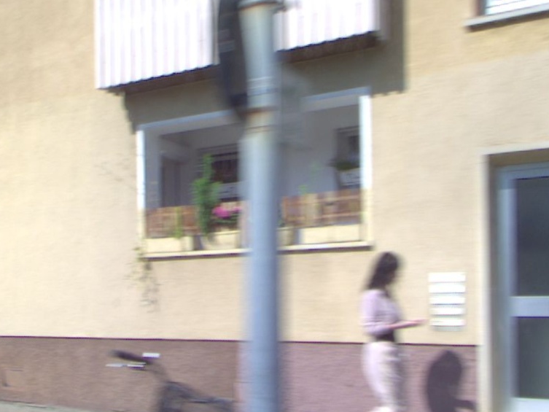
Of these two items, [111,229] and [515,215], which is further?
[111,229]

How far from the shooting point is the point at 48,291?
27.1 ft

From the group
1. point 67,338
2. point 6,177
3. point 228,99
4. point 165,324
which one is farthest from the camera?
point 6,177

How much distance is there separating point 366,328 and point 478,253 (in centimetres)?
129

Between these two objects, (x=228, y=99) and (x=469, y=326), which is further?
(x=469, y=326)

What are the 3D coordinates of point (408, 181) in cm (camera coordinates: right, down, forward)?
(116, -18, 658)

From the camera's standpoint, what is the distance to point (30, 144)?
28.1ft

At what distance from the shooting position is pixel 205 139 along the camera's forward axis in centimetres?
896

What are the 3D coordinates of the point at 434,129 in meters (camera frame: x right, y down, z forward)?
(1.35, -0.62, 6.54)

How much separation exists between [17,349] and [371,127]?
495 cm

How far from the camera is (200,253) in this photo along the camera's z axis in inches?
349

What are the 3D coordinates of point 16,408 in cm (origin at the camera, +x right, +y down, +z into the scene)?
(-309, 231, 809)

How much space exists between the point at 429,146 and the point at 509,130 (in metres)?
0.65

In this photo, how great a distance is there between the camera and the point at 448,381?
627 centimetres

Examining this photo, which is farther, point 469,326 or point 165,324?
point 165,324

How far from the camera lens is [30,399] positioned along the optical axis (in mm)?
8236

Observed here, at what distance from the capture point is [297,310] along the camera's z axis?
6.90 meters

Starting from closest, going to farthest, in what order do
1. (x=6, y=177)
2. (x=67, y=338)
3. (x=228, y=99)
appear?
1. (x=228, y=99)
2. (x=67, y=338)
3. (x=6, y=177)

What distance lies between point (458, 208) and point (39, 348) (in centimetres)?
503

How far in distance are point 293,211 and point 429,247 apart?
1276mm

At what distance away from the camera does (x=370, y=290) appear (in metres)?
5.68

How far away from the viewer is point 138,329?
7.65 metres

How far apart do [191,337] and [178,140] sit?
274 cm
